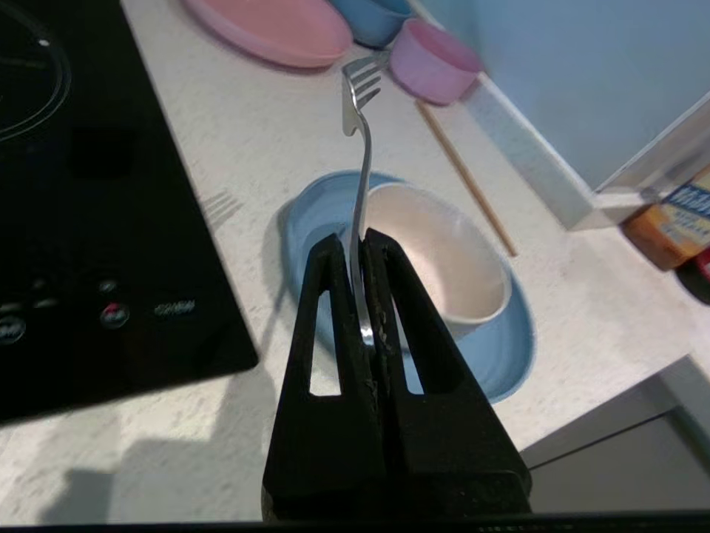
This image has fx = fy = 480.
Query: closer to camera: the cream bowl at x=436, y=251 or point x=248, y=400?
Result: Point x=248, y=400
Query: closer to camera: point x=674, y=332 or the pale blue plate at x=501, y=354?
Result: The pale blue plate at x=501, y=354
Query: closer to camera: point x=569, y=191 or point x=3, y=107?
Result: Point x=3, y=107
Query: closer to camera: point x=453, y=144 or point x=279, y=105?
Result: Point x=279, y=105
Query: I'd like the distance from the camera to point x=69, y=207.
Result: 0.251 m
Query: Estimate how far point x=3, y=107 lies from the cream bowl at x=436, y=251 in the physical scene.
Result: 0.298 m
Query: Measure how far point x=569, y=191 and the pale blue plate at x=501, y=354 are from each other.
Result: 0.279 m
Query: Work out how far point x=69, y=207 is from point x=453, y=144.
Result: 0.414 m
